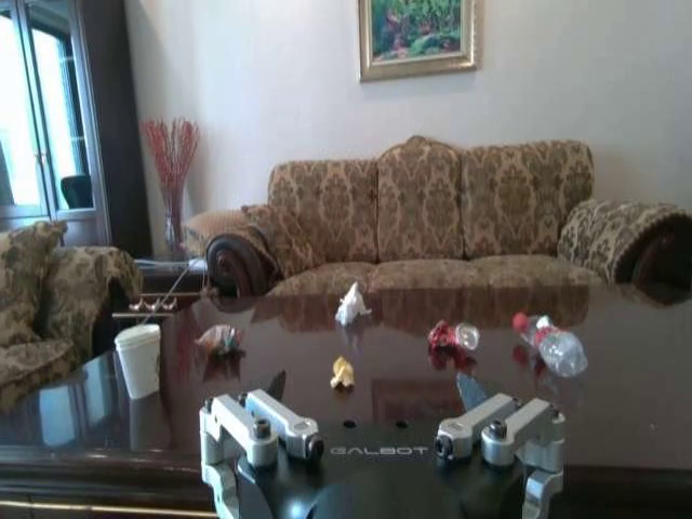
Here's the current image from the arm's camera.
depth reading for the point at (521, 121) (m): 2.32
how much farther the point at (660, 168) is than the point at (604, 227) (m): 0.56
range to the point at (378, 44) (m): 2.42
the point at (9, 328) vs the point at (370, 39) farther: point at (370, 39)
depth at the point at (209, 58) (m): 2.62
